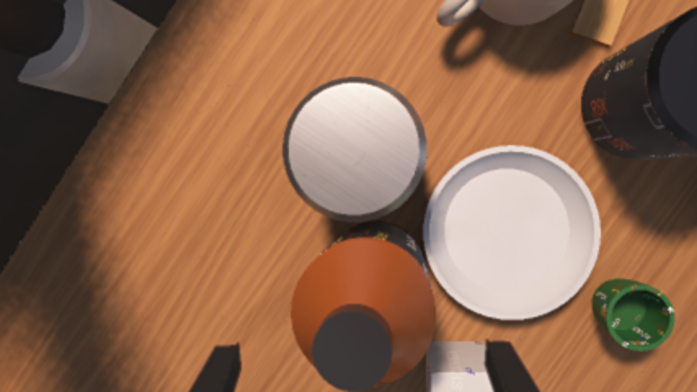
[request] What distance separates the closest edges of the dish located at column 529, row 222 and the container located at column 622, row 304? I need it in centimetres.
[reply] 1.4 cm
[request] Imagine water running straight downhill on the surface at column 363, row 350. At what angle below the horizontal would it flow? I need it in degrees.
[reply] 0 degrees
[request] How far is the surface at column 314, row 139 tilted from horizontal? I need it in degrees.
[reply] 0 degrees
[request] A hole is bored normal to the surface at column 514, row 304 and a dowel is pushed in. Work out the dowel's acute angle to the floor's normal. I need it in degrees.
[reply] 55 degrees
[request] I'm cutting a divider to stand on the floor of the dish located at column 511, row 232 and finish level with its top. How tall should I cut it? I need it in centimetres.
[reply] 1.6 cm
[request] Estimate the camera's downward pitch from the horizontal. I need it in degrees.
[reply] 84 degrees
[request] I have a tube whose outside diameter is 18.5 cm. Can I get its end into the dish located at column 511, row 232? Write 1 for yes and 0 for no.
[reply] 0
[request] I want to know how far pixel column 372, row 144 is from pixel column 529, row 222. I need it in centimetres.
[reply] 15.3 cm
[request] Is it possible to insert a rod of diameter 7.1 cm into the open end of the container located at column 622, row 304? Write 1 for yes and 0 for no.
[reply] 0
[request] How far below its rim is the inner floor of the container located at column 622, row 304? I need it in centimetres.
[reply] 3.0 cm
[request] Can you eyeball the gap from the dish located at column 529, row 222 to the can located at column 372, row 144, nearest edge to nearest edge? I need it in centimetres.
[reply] 1.4 cm
